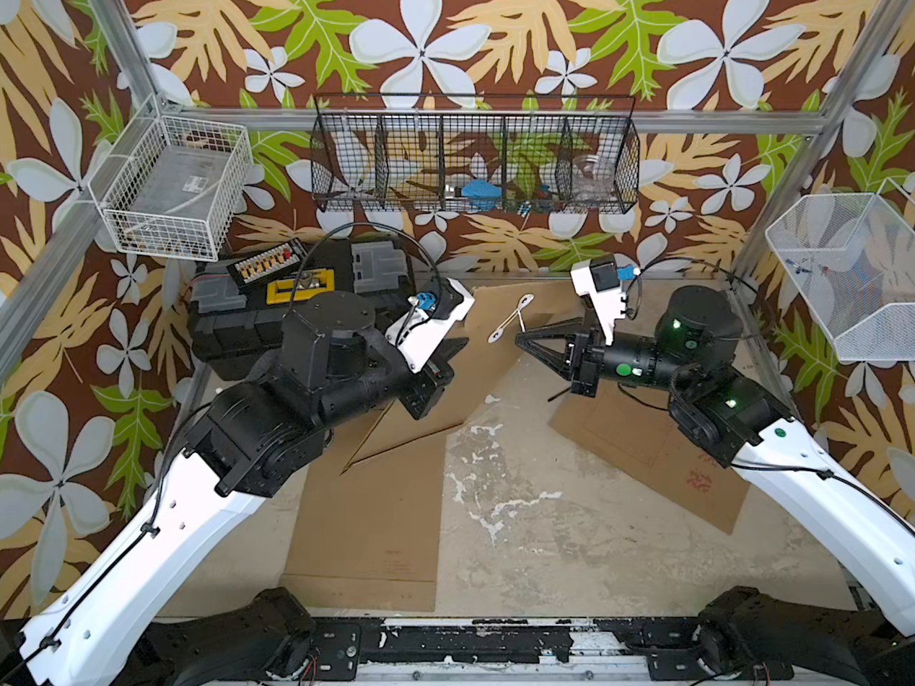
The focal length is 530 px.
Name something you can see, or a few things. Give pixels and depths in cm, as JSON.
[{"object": "kraft file bag with string", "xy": [364, 537], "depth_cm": 86.0}, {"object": "screwdriver bit set case", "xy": [249, 268], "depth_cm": 96.0}, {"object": "black wire basket", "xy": [467, 152], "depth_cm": 98.3}, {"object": "blue object in basket", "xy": [484, 195], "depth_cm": 95.6}]
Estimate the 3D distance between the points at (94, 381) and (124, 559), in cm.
50.9
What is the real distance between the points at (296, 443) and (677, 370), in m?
0.393
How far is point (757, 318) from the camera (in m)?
1.209
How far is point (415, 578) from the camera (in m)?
0.822
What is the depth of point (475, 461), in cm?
94.6
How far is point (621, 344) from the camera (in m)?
0.580
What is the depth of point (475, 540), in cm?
86.0
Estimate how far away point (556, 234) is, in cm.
118.7
